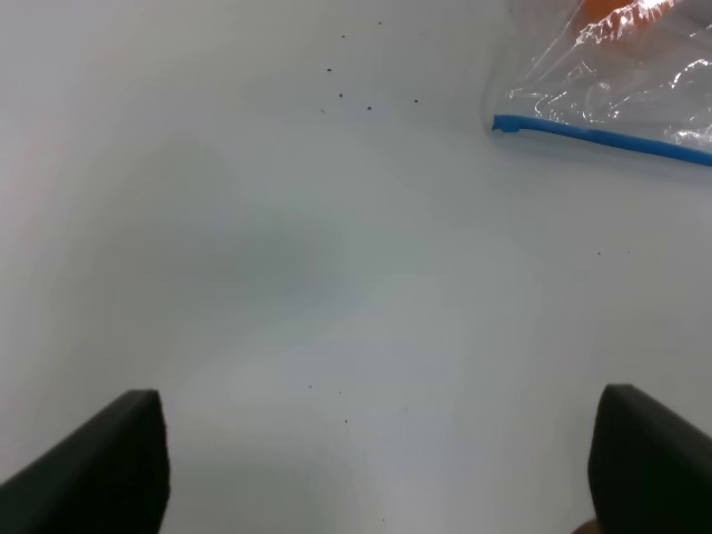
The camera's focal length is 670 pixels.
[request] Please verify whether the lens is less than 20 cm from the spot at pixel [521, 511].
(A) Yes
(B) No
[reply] (B) No
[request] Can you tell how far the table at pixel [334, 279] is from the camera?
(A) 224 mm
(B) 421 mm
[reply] (B) 421 mm
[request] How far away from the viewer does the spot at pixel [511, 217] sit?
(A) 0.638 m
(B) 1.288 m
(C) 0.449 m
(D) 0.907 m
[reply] (C) 0.449 m
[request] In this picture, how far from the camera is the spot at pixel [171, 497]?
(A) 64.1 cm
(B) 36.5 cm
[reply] (B) 36.5 cm
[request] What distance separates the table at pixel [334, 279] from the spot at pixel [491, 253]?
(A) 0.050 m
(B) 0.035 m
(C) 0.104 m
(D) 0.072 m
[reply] (C) 0.104 m
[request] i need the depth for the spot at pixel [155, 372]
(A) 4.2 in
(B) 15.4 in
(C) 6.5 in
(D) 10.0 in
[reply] (B) 15.4 in
